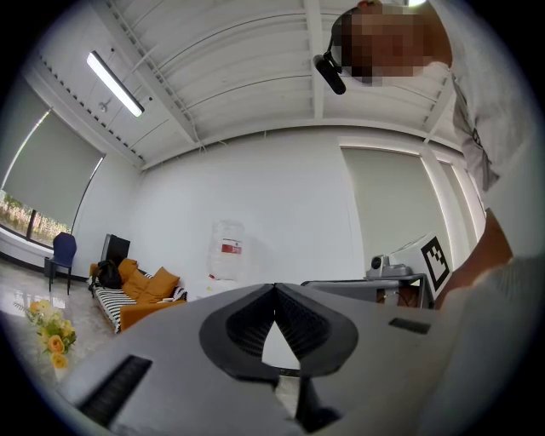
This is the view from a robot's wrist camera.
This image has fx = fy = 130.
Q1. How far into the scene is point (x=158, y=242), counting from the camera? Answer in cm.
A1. 144.3 cm

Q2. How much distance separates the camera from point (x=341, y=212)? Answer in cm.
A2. 110.8 cm

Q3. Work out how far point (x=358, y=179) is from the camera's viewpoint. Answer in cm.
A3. 135.4 cm

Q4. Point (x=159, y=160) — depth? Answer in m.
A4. 2.090 m

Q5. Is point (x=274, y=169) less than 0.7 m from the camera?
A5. no

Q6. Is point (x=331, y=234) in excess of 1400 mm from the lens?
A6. no

